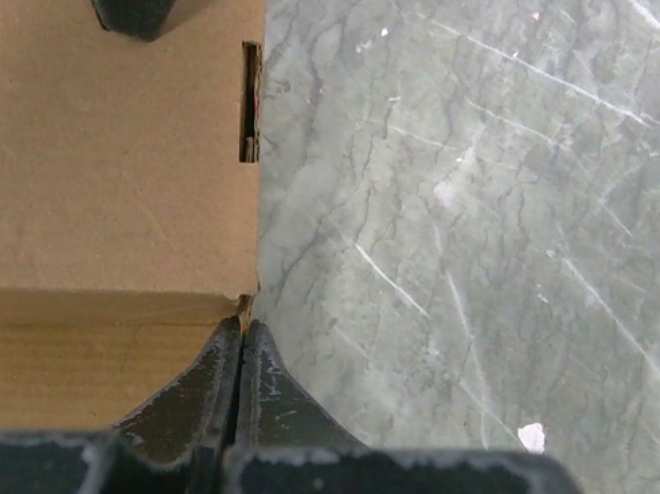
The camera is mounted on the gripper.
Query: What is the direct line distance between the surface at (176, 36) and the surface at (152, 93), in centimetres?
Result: 1.5 centimetres
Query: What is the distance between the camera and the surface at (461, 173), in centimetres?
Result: 19.7 centimetres
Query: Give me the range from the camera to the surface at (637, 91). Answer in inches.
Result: 8.5 inches
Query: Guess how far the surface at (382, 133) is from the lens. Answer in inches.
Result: 7.7 inches
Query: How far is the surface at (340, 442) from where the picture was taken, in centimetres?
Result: 7.4 centimetres
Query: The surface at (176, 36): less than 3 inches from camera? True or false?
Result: false
